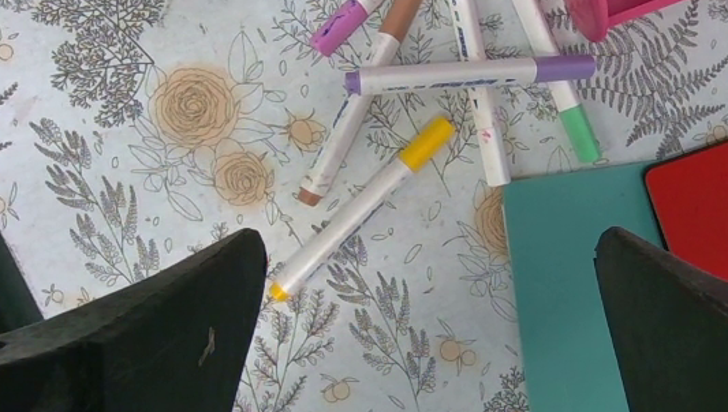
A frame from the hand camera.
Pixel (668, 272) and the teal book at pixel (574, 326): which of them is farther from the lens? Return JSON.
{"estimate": "teal book at pixel (574, 326)"}
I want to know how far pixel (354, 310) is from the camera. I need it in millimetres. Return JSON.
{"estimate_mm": 311}
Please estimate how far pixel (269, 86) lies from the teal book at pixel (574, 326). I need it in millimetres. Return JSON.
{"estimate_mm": 202}
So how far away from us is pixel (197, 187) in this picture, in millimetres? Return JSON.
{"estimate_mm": 304}
